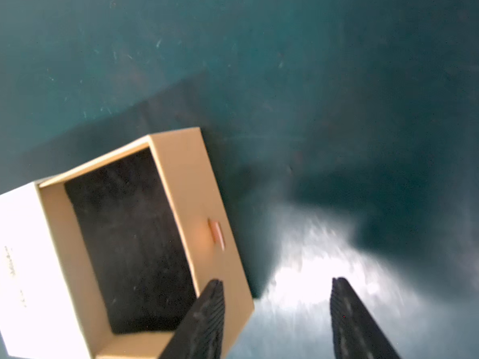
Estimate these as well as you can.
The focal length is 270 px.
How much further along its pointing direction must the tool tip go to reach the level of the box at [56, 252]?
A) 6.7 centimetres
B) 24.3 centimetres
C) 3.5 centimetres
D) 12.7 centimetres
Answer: C
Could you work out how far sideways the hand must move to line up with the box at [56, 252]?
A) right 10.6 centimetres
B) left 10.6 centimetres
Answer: B
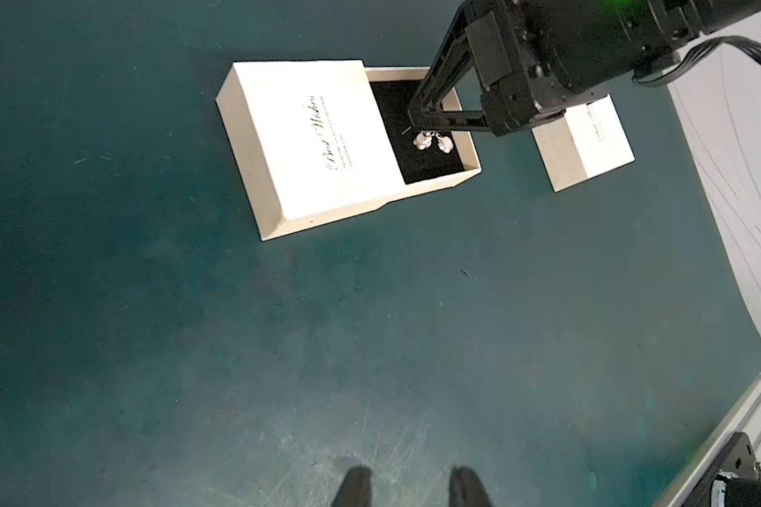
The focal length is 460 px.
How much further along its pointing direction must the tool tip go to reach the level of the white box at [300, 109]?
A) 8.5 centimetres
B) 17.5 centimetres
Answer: B
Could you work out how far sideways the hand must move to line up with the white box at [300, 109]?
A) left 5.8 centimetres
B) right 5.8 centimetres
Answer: A
